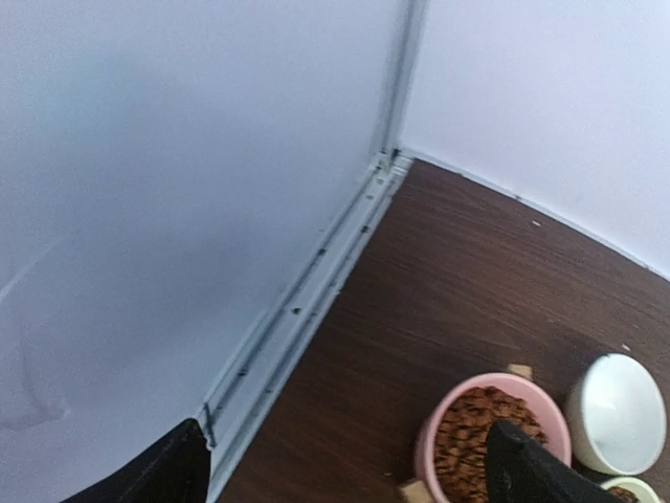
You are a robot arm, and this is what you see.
As seen in the photo, which lies farther from the camera: the point at (321, 200) or the point at (152, 328)? The point at (321, 200)
depth check: the point at (77, 59) beyond the point at (386, 395)? Answer yes or no. No
Check whether the distance from the camera to the point at (438, 378) is below 60 cm. Answer yes or no. Yes
Work out how far the point at (411, 348) is from the camera's viewpoint. I need it in centimeters. A rough figure will do. 32 cm
what is distance between the point at (321, 200) and the point at (411, 348)
I need it in centimeters. A rough figure will do. 18 cm
How far would I have to move to get from the point at (152, 328) to the point at (386, 395) in a straight line in centimeters? A rough figure will do. 20 cm
The point at (626, 80) — depth in centimeters? A rough figure will do. 31 cm
